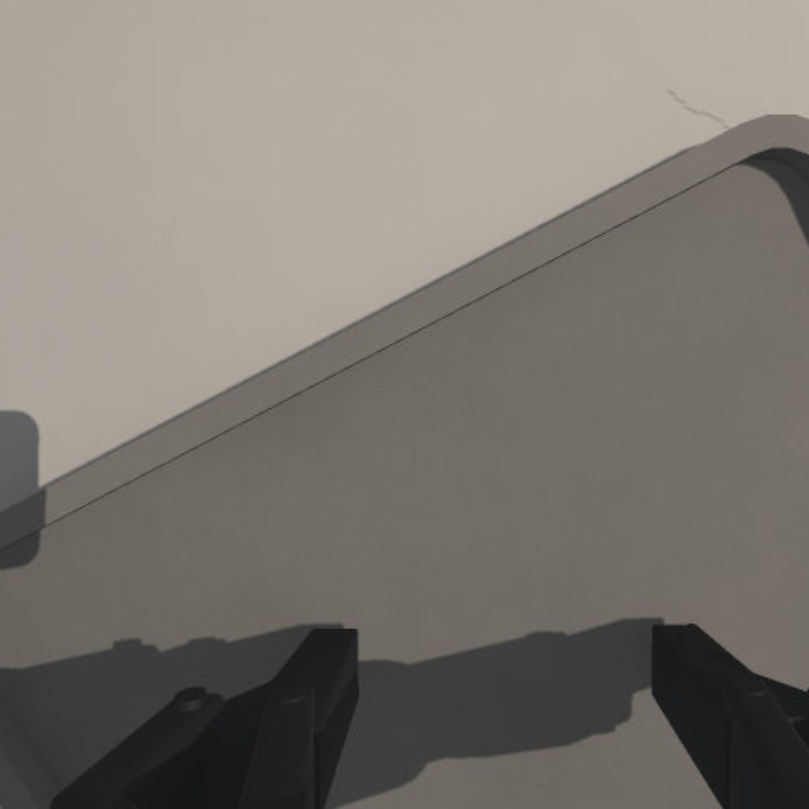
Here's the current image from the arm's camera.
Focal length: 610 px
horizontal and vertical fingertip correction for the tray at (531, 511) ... right: 0.2 inches / up: 1.2 inches
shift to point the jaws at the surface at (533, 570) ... right: 0.2 inches / up: 0.7 inches
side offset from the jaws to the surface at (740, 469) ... right: 2.0 inches
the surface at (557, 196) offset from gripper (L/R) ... right: 0.4 inches
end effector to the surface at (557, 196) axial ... 0.2 inches
